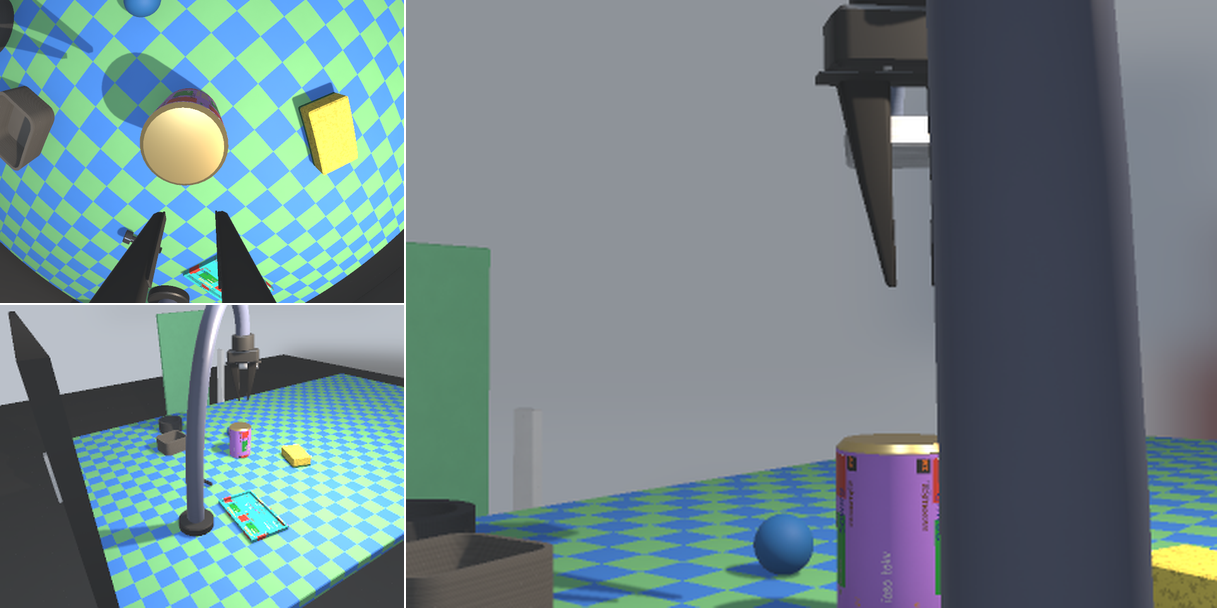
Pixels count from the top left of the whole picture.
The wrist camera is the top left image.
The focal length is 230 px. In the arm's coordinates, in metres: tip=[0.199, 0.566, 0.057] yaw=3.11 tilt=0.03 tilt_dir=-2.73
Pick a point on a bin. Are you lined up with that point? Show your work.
Bin: pixel (17, 127)
Spot straight below the gripper: (194, 146)
Error right in the image ≈ -0.288 m
Error up in the image ≈ 0.009 m
Image right, in the arm's axes = (cos(yaw), sin(yaw)) = (cos(3.11), sin(3.11)) = (-1.000, 0.032)
Image up, in the arm's axes = (-sin(yaw), cos(yaw)) = (-0.032, -1.000)
Move = error right × image right + error up × image up = -0.288 × (-1.000, 0.032) + 0.009 × (-0.032, -1.000) = (0.288, -0.018) m
Goal = tip + move = (0.199, 0.566) + (0.288, -0.018) = (0.487, 0.548) m
Distance to move = √(0.288² + (-0.018)²) = 0.289 m
Lined up (within 0.02 m)? 0.289 ≥ 0.02, so no
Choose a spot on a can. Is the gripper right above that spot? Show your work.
Can: pixel (185, 139)
Spot straight below the gripper: (194, 146)
Error right in the image ≈ -0.007 m
Error up in the image ≈ 0.007 m
Image right, in the arm's axes = (cos(yaw), sin(yaw)) = (cos(3.11), sin(3.11)) = (-1.000, 0.032)
Image up, in the arm's axes = (-sin(yaw), cos(yaw)) = (-0.032, -1.000)
Move = error right × image right + error up × image up = -0.007 × (-1.000, 0.032) + 0.007 × (-0.032, -1.000) = (0.007, -0.007) m
Goal = tip + move = (0.199, 0.566) + (0.007, -0.007) = (0.206, 0.559) m
Distance to move = √(0.007² + (-0.007)²) = 0.010 m
Lined up (within 0.02 m)? 0.010 < 0.02, so yes
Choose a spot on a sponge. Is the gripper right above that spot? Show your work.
Sponge: pixel (329, 131)
Spot straight below the gripper: (194, 146)
Error right in the image ≈ 0.166 m
Error up in the image ≈ -0.016 m, after correcting for the viewing angle (in raw pixels, the point is above the landing spot)
Image right, in the arm's axes = (cos(yaw), sin(yaw)) = (cos(3.11), sin(3.11)) = (-1.000, 0.032)
Image up, in the arm's axes = (-sin(yaw), cos(yaw)) = (-0.032, -1.000)
Move = error right × image right + error up × image up = 0.166 × (-1.000, 0.032) + (-0.016) × (-0.032, -1.000) = (-0.165, 0.021) m
Goal = tip + move = (0.199, 0.566) + (-0.165, 0.021) = (0.034, 0.587) m
Distance to move = √((-0.165)² + 0.021²) = 0.166 m
Lined up (within 0.02 m)? 0.166 ≥ 0.02, so no
